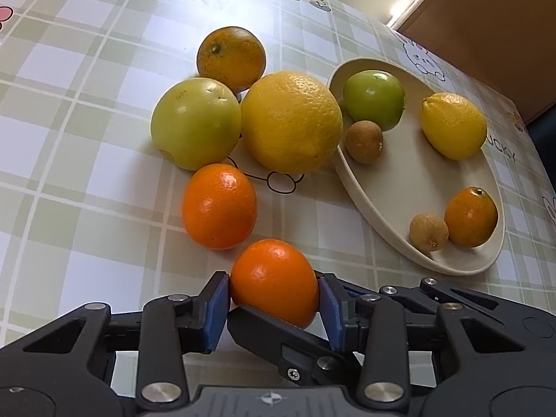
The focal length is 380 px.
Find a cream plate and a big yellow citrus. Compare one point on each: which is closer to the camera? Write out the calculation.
Cream plate: pixel (394, 195), depth ≈ 25.1 cm
Big yellow citrus: pixel (290, 122), depth ≈ 18.0 cm
Comparison: 18.0 < 25.1
Answer: big yellow citrus
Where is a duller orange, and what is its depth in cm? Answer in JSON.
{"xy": [231, 58], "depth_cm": 20.1}
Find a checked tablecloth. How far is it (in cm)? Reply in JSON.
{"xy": [28, 133], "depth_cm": 15.4}
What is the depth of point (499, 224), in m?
0.277
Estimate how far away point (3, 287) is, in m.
0.118
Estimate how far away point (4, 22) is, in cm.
17.3
